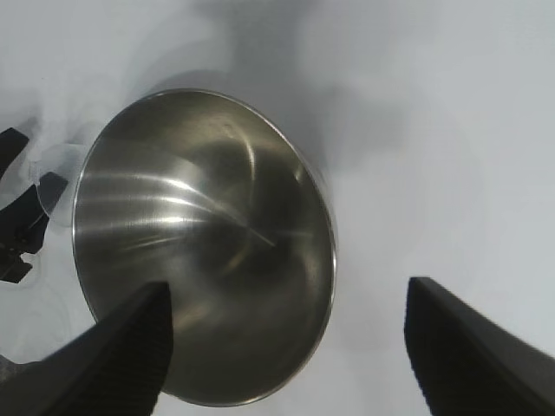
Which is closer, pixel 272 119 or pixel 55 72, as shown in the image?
pixel 272 119

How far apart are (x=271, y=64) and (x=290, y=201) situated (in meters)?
0.113

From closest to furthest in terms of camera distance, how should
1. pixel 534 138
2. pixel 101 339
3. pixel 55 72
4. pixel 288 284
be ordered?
pixel 101 339, pixel 534 138, pixel 288 284, pixel 55 72

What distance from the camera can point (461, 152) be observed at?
12.29 inches

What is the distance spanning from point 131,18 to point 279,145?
20.3 centimetres

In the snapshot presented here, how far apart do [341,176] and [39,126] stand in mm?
321

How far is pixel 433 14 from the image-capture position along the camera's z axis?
1.040ft

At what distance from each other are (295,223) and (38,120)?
29.9 cm

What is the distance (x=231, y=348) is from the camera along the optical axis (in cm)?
32.3

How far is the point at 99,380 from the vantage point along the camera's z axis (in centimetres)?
7.8

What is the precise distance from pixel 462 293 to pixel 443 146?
0.105 metres

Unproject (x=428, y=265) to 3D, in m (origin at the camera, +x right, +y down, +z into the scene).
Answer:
(0.107, 0.048, 0.322)

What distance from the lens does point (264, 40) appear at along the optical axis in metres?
0.365

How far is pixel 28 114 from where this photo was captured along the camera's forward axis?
466mm

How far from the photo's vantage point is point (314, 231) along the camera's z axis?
13.27 inches

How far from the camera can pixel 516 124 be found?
0.982 feet

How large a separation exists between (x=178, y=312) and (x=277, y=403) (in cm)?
11.3

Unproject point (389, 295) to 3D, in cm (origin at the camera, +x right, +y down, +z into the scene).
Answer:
(8.1, 7.2, 33.2)

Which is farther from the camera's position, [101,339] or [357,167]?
[357,167]

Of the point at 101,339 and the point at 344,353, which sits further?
the point at 344,353

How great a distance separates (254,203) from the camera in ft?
1.196

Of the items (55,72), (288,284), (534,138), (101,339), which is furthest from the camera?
(55,72)

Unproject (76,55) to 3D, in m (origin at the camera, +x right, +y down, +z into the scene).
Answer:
(-0.200, -0.140, 0.440)
